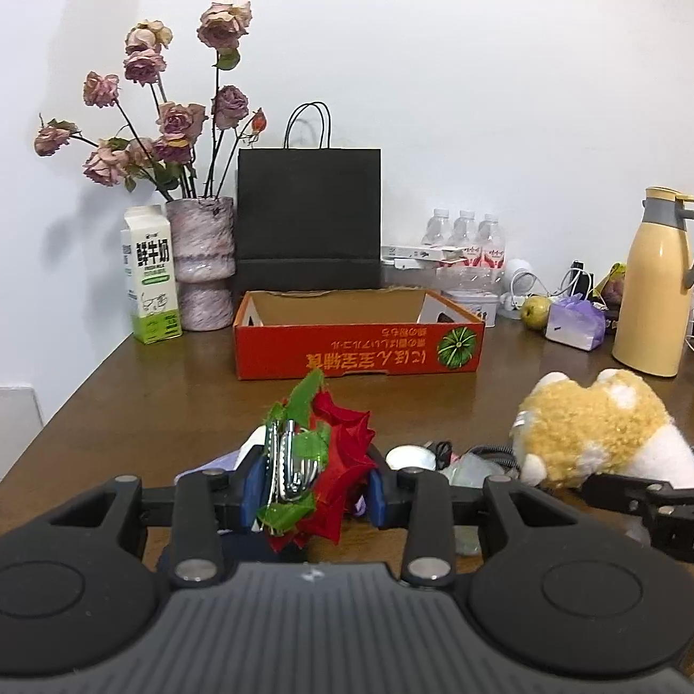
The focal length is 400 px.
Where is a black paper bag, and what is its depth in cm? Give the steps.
Position in the image: (307, 219)
Edges: (235, 221), (380, 220)
Apparent span = √((380 − 235)² + (221 − 220)²) = 145 px
Real span ≈ 25.3 cm
Distance = focal length × real span / apparent span = 400 × 25.3 / 145 = 69.8 cm
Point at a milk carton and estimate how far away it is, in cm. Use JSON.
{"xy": [152, 283], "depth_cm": 62.3}
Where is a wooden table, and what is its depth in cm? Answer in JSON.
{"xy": [188, 373], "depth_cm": 52.2}
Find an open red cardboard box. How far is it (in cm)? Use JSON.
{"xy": [358, 342], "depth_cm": 49.0}
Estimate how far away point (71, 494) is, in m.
0.278
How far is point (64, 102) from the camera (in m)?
0.611
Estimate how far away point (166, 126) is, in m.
0.492
